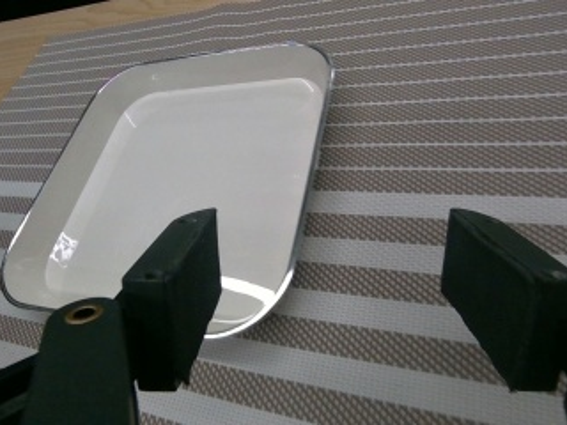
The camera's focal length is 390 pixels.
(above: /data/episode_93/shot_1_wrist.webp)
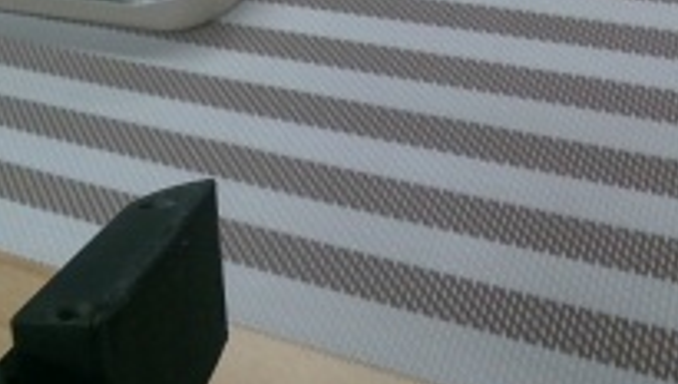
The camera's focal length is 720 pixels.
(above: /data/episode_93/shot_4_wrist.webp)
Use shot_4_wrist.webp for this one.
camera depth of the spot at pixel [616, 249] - 16.0 cm
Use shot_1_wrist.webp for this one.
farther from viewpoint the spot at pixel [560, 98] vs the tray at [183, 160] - The tray at [183, 160]
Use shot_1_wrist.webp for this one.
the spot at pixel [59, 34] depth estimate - 34.5 cm
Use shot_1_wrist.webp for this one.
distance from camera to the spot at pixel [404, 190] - 15.7 cm
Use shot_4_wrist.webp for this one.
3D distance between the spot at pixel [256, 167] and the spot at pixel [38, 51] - 10.1 cm
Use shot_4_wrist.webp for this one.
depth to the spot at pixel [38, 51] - 25.1 cm
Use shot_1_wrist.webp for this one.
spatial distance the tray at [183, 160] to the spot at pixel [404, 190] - 11.8 cm
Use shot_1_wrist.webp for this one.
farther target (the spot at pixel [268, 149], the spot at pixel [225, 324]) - The spot at pixel [268, 149]
